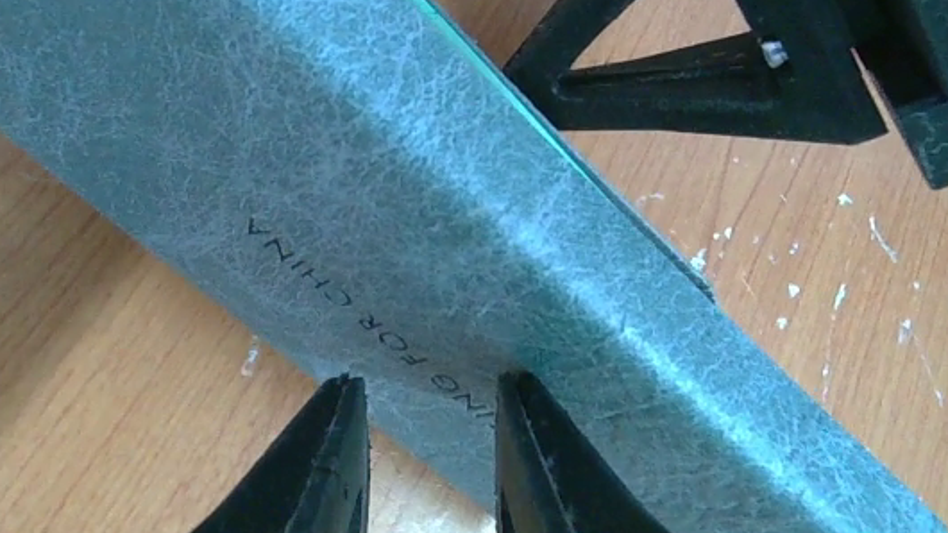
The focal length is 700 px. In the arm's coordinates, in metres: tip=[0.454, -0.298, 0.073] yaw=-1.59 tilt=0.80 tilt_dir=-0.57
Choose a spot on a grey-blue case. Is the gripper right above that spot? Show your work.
Grey-blue case: at (186, 33)
Going straight down, the gripper lands at: (298, 387)
Offset right in the image ~ -0.037 m
Offset up in the image ~ 0.043 m
Image right, in the arm's axes = (cos(yaw), sin(yaw)) = (cos(-1.59), sin(-1.59)) = (-0.019, -1.000)
Image up, in the arm's axes = (-sin(yaw), cos(yaw)) = (1.000, -0.019)
Move = offset right * image right + offset up * image up = -0.037 * (-0.019, -1.000) + 0.043 * (1.000, -0.019) = (0.044, 0.036) m
New position = tip + move = (0.454, -0.298) + (0.044, 0.036) = (0.498, -0.262) m
Length of the move = sqrt(0.044**2 + 0.036**2) = 0.057 m
Lined up (within 0.02 m)? 0.057 >= 0.02, so no
